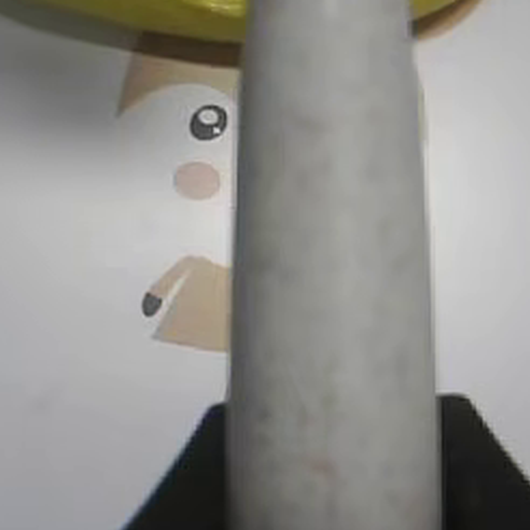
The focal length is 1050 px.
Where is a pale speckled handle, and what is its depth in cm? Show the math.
Location: (330, 294)
Opposite edges: (232, 280), (428, 274)
Size in pixels = √((428 - 232)² + (280 - 274)²) = 196 px
Physical size ≈ 1.7 cm
Distance from the camera = focal length · physical size / size in pixels = 1050 · 1.7 / 196 = 9.1 cm
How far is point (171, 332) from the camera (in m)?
0.29
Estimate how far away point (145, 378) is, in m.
0.29
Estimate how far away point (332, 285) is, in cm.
8.9
